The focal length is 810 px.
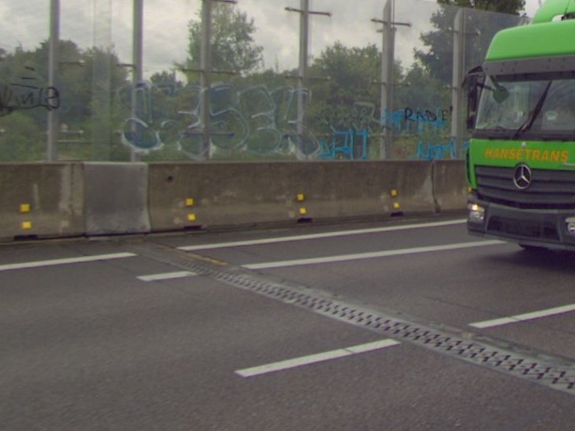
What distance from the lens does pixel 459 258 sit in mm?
10203

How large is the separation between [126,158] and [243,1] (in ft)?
10.9

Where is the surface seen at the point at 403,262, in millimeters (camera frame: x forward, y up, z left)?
(9756, -558, -1415)

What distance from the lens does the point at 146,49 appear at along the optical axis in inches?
534

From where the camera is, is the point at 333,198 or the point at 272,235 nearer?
the point at 272,235

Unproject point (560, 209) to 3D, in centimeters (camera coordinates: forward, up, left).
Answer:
(908, 5, -319)

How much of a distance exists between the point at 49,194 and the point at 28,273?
2.57 m

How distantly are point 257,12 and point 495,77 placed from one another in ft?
18.8

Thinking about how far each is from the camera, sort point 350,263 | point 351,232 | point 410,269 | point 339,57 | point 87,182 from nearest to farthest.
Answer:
point 410,269 → point 350,263 → point 87,182 → point 351,232 → point 339,57

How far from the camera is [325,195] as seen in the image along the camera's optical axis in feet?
46.3

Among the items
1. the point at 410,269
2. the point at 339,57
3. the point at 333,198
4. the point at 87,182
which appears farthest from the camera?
the point at 339,57

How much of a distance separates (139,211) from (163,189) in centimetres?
49

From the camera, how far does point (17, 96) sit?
493 inches

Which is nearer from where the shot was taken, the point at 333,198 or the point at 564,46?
the point at 564,46

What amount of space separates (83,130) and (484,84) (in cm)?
643

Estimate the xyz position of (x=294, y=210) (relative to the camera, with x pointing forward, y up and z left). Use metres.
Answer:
(13.74, 0.10, -0.15)

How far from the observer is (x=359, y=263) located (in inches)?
383

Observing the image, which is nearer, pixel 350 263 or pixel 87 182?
pixel 350 263

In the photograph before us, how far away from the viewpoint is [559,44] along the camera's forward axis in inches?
366

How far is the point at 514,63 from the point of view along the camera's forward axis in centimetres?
994

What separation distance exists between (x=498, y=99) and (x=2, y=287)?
6136mm

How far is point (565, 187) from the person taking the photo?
9.00 meters

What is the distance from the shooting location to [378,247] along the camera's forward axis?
11.0 metres
